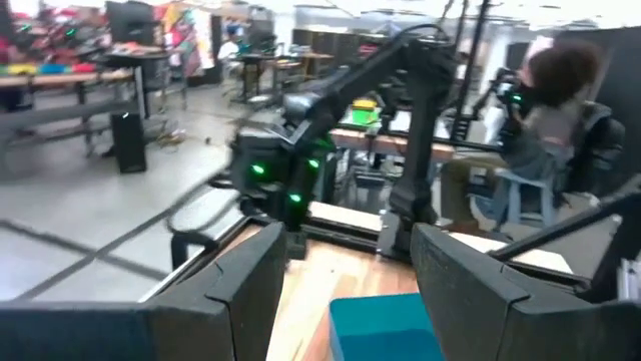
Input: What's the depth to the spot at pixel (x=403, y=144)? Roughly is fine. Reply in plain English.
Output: Depth: 168 cm.
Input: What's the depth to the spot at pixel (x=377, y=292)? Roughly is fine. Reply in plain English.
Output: Depth: 60 cm.
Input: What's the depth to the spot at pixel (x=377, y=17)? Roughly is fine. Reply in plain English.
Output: Depth: 495 cm.
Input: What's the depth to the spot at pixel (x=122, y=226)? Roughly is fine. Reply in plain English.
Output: Depth: 231 cm.
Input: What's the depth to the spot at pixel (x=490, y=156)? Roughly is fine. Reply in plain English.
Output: Depth: 167 cm.
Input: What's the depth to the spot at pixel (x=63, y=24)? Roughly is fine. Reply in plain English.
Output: Depth: 353 cm.
